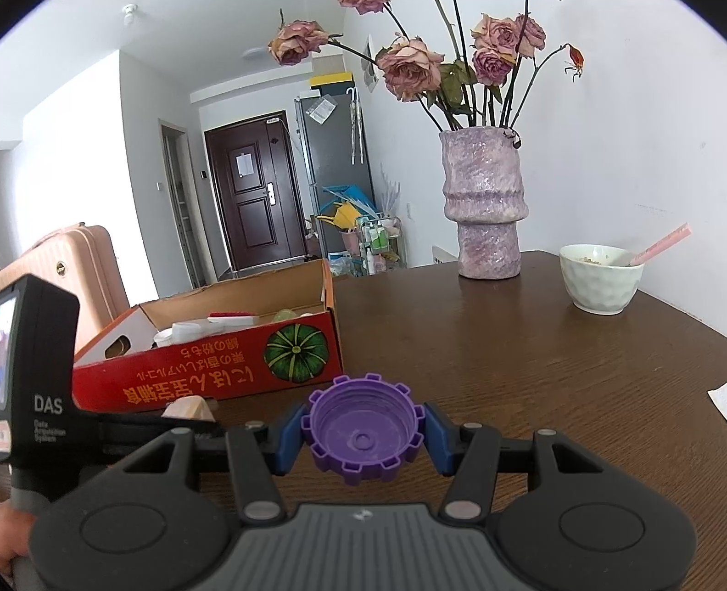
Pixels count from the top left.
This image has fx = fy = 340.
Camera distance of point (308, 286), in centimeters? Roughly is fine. 52
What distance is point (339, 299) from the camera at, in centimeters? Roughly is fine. 54
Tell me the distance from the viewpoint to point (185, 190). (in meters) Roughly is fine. 3.65
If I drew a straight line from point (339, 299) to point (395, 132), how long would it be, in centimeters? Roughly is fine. 162
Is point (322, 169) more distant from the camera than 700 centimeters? No.
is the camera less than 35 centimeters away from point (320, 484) Yes.
